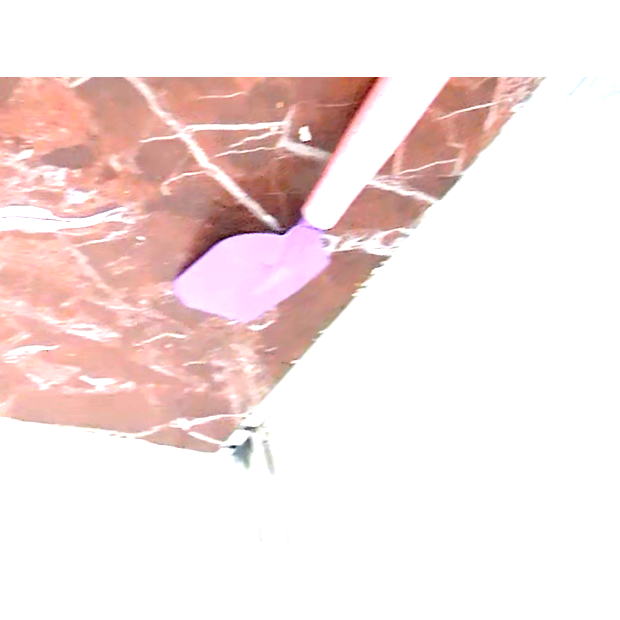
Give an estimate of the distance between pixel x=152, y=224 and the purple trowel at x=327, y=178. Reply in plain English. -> distance from pixel x=152, y=224 to the purple trowel at x=327, y=178 is roughly 9.8 centimetres
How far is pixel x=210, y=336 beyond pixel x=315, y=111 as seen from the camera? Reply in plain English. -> Measured from the camera, pixel x=210, y=336 sits behind pixel x=315, y=111 by 11.2 centimetres.
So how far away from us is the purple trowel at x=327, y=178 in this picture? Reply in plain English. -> The z-distance from the camera to the purple trowel at x=327, y=178 is 32.2 centimetres.
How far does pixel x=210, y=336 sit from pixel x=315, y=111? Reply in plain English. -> The 3D distance between pixel x=315, y=111 and pixel x=210, y=336 comes to 17.2 centimetres.
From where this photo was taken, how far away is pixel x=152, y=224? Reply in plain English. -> The scene depth at pixel x=152, y=224 is 34.1 centimetres.
